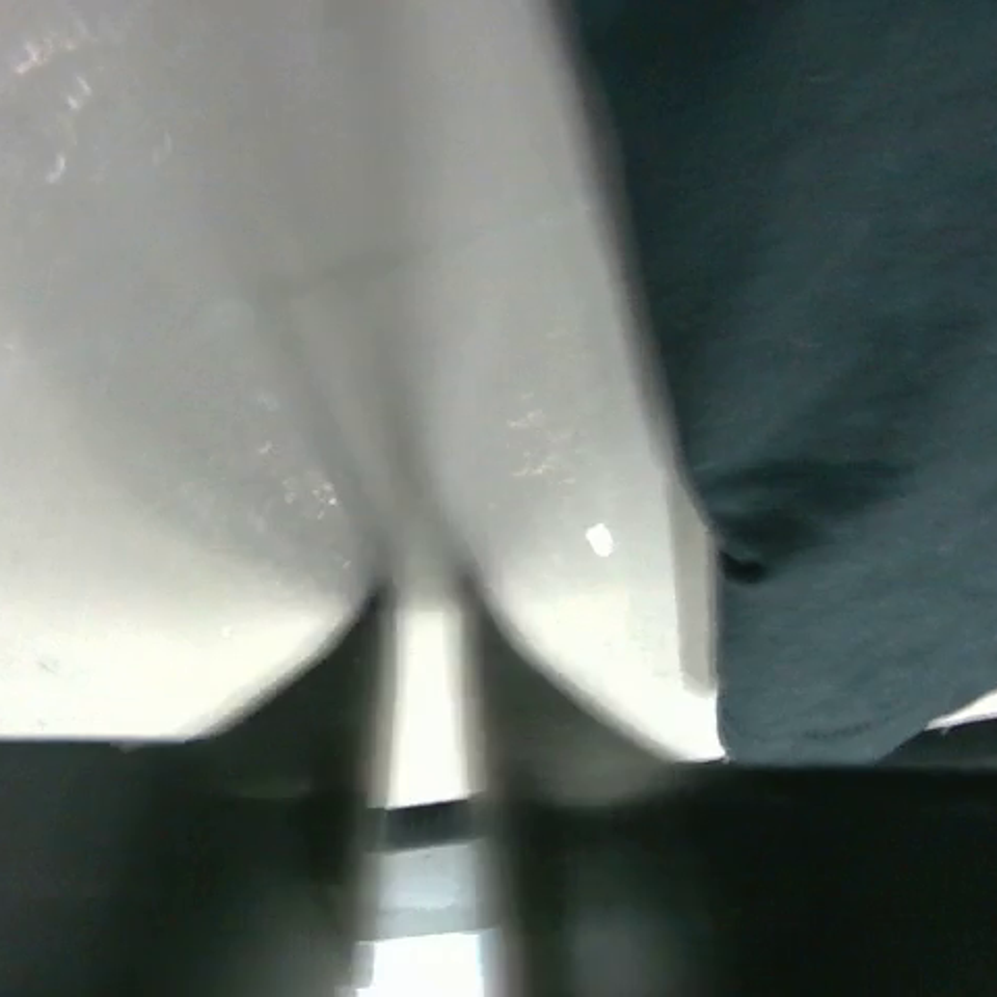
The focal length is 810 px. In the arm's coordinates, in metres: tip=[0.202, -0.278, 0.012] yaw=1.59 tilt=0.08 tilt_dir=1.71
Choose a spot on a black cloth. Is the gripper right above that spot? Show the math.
Black cloth: pixel (846, 175)
Going straight down, the gripper lands at: (424, 603)
Offset right in the image ~ 0.043 m
Offset up in the image ~ 0.085 m
Image right, in the arm's axes = (cos(yaw), sin(yaw)) = (cos(1.59), sin(1.59)) = (-0.019, 1.000)
Image up, in the arm's axes = (-sin(yaw), cos(yaw)) = (-1.000, -0.019)
Move = offset right * image right + offset up * image up = 0.043 * (-0.019, 1.000) + 0.085 * (-1.000, -0.019) = (-0.086, 0.041) m
Goal = tip + move = (0.202, -0.278) + (-0.086, 0.041) = (0.116, -0.237) m
Distance to move = sqrt((-0.086)**2 + 0.041**2) = 0.095 m
Lined up (within 0.02 m)? 0.095 >= 0.02, so no
